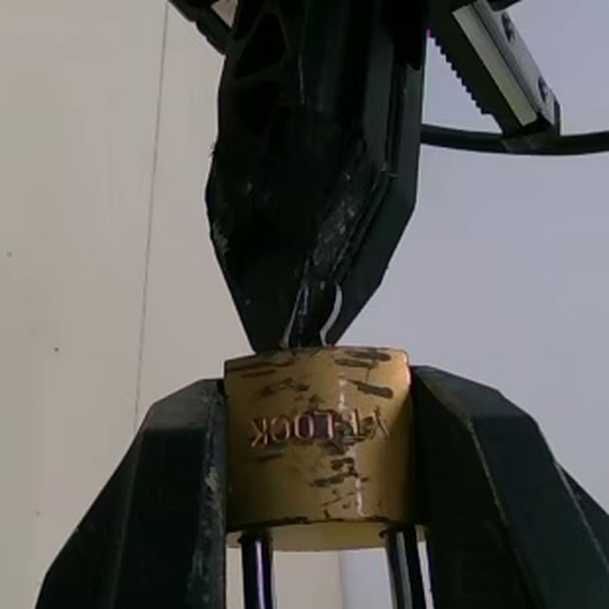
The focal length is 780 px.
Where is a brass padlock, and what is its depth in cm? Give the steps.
Pixel: (319, 415)
Edges: (318, 350), (323, 549)
Size in the image = √((323 - 318)² + (549 - 350)²) = 199 px
True size ≈ 2.4 cm
Depth = focal length · true size / size in the image = 780 · 2.4 / 199 = 9.4 cm
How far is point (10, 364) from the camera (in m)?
0.267
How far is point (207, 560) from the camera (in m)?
0.065
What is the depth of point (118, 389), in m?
0.333
